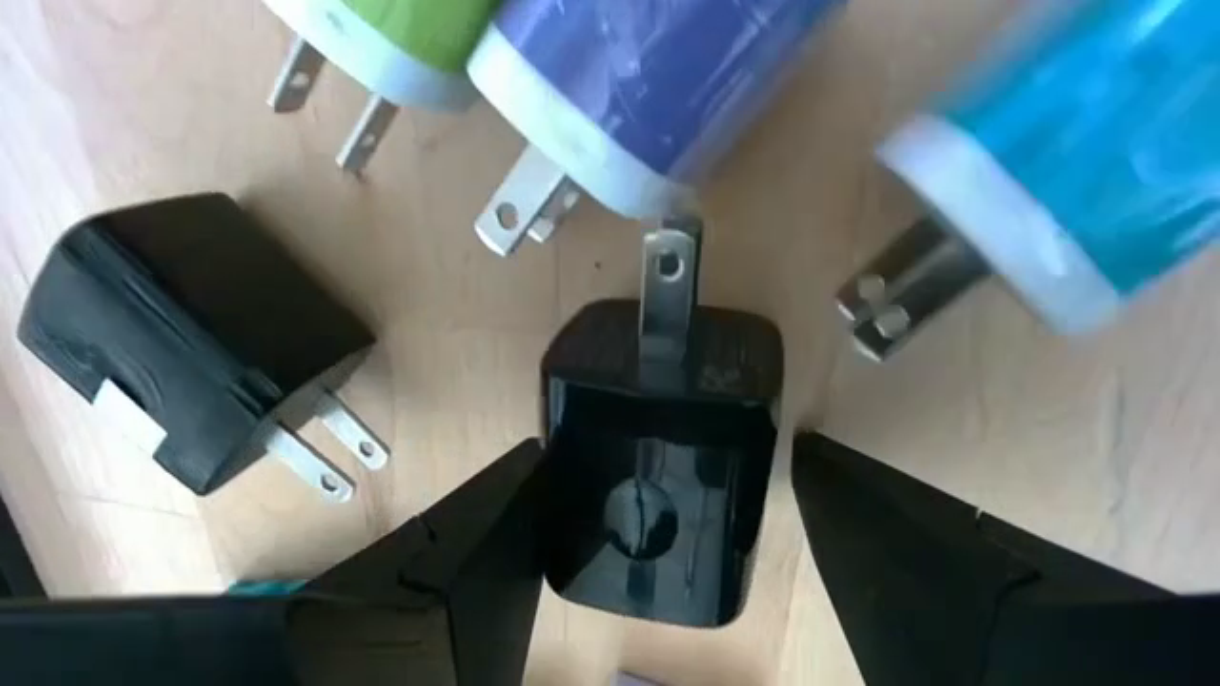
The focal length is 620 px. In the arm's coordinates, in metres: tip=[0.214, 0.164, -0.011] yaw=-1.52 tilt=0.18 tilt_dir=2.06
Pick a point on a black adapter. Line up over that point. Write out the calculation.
Black adapter: pixel (664, 464)
Where the gripper would land: (672, 456)
Error right in the image ≈ 0.001 m
Error up in the image ≈ 0.012 m
Image right, in the arm's axes = (cos(yaw), sin(yaw)) = (cos(-1.52), sin(-1.52)) = (0.051, -0.999)
Image up, in the arm's axes = (-sin(yaw), cos(yaw)) = (0.999, 0.051)
Move = error right · image right + error up · image up = 0.001 · (0.051, -0.999) + 0.012 · (0.999, 0.051) = (0.012, 0.000) m
Target = tip + move = (0.214, 0.164) + (0.012, 0.000) = (0.226, 0.164) m
Distance to move = √(0.012² + 0.000²) = 0.012 m
Lined up already (within 0.02 m)? 0.012 < 0.02, so yes
